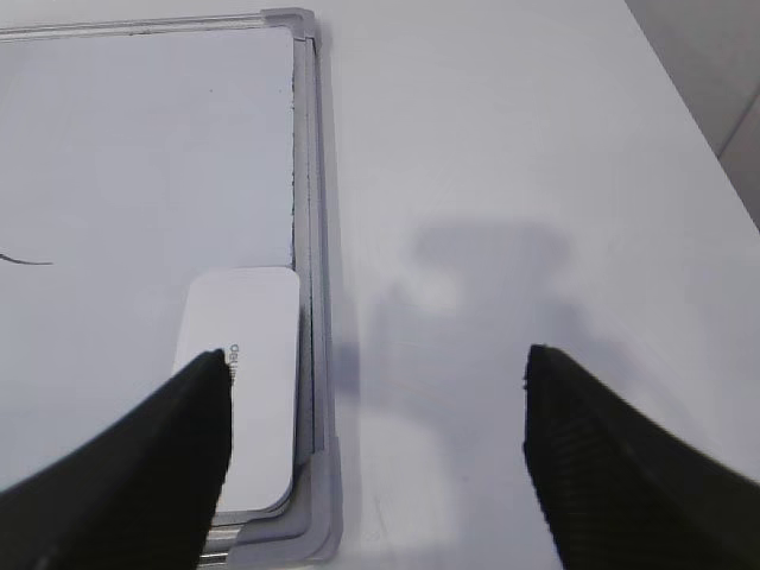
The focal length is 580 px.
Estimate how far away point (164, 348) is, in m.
0.340
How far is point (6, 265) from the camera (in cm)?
37.3
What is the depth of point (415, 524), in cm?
29.4
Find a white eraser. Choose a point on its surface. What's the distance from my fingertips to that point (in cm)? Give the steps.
Where the fingertips would meet: at (377, 385), depth: about 12.1 cm
White eraser: at (241, 311), depth: about 31.9 cm
Ahead = object depth - fingertip depth = 31.9 - 12.1 = 19.8 cm
Right of the fingertips: about -7.6 cm
Down from the fingertips: about 0.1 cm
Distance = sqrt(ahead^2 + right^2 + down^2) = sqrt(19.8^2 + (-7.6)^2 + 0.1^2) = 21.2 cm
